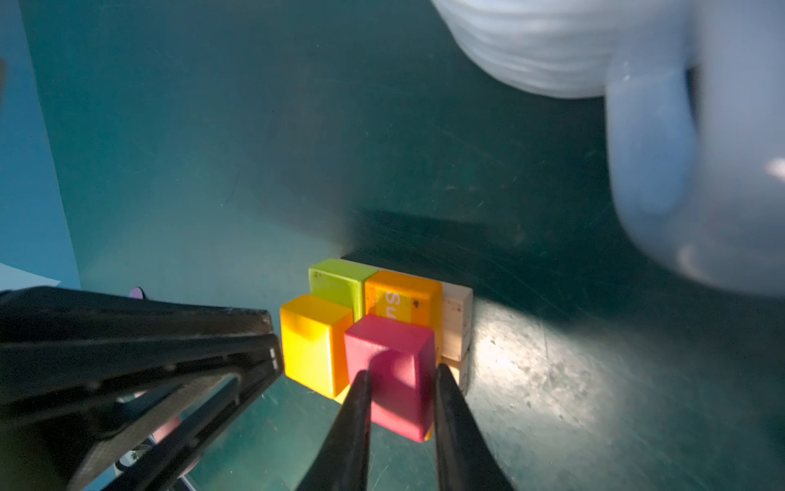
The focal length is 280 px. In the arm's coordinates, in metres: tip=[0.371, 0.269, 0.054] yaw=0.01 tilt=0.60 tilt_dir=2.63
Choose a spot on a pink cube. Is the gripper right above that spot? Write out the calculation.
Pink cube: at (391, 348)
Spot straight below the gripper: (392, 382)
Gap right in the picture ≈ 0.003 m
Gap up in the picture ≈ 0.016 m
Picture right, in the arm's axes = (cos(yaw), sin(yaw)) = (cos(0.01), sin(0.01)) = (1.000, 0.010)
Picture up, in the arm's axes = (-sin(yaw), cos(yaw)) = (-0.010, 1.000)
Move = gap right × picture right + gap up × picture up = 0.003 × (1.000, 0.010) + 0.016 × (-0.010, 1.000) = (0.003, 0.016) m
New position = tip + move = (0.371, 0.269) + (0.003, 0.016) = (0.374, 0.285) m
Length of the move = √(0.003² + 0.016²) = 0.016 m
Lined up (within 0.02 m)? 0.016 < 0.02, so yes
